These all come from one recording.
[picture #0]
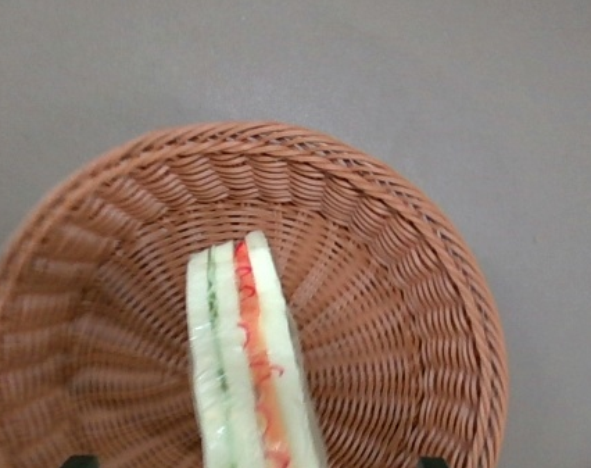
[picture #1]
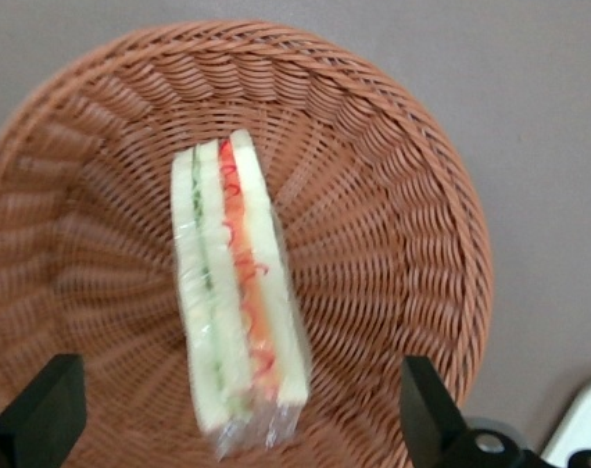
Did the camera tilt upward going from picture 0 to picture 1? No
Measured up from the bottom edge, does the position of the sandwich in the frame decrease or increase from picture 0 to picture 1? Increase
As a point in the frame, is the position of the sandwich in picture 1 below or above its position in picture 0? Above
